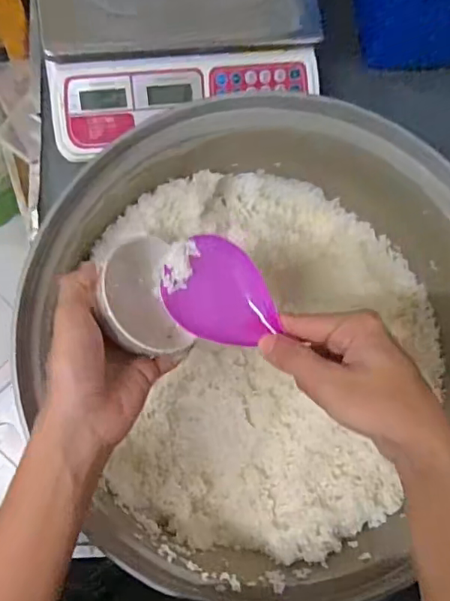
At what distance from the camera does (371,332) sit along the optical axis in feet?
1.158

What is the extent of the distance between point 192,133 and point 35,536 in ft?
1.286

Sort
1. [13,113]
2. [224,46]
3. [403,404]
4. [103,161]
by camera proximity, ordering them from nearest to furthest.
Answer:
[403,404], [103,161], [224,46], [13,113]

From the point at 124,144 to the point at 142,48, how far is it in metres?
0.228

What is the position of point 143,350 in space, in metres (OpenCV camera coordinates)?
(-0.061, 0.038, 0.388)

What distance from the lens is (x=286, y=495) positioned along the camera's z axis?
0.555m

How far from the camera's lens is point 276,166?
62.0 cm

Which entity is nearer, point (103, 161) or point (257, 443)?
point (103, 161)

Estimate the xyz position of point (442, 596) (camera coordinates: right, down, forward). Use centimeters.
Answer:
(14.3, 19.5, 33.6)

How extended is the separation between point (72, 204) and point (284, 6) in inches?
15.36

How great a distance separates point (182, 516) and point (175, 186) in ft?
1.145

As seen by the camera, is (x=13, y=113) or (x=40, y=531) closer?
(x=40, y=531)

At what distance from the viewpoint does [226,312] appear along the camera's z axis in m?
0.398

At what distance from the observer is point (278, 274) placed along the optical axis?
0.629 m

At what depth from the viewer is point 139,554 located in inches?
16.88

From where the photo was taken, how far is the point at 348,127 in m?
0.549

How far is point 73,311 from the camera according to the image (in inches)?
14.34

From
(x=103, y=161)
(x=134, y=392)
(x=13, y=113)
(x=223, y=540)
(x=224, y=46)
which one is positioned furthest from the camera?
(x=13, y=113)

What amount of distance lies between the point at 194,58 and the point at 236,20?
0.074m

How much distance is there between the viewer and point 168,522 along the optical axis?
0.520 metres

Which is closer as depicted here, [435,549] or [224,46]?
[435,549]

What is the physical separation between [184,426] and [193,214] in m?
0.232

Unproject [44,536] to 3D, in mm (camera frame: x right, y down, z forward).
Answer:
(-122, 159, 330)
